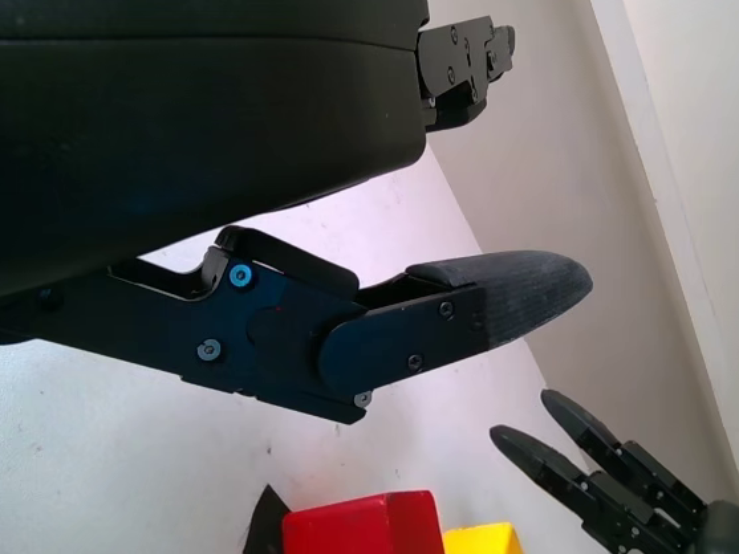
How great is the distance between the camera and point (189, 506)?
175mm

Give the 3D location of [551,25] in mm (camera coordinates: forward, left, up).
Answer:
(589, -209, 289)

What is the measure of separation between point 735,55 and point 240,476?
0.69 metres

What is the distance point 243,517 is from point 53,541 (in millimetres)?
69

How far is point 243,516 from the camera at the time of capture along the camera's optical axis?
0.19m

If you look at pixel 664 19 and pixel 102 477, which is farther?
pixel 664 19

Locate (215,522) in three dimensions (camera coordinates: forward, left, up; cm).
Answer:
(18.1, 5.3, -8.6)

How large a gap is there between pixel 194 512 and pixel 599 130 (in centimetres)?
62.7

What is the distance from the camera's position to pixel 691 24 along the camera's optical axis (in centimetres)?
57.6

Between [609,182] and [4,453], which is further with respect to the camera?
[609,182]

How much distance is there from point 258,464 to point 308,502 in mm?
33

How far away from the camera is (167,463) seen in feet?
0.57

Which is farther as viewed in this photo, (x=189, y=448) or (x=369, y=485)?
(x=369, y=485)

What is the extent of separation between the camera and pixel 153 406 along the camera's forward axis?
179 millimetres

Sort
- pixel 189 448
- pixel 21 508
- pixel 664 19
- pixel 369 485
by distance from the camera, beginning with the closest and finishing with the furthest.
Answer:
pixel 21 508 → pixel 189 448 → pixel 369 485 → pixel 664 19

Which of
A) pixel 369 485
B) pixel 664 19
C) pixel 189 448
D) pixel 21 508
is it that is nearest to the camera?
pixel 21 508

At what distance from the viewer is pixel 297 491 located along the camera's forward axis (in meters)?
0.22

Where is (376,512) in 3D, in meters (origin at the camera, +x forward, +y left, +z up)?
(0.184, -0.002, -0.083)

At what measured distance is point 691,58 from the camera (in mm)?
592

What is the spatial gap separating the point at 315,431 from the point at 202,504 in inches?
3.01

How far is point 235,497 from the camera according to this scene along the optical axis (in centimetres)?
19.3

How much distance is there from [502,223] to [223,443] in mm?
587

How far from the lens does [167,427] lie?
0.18m
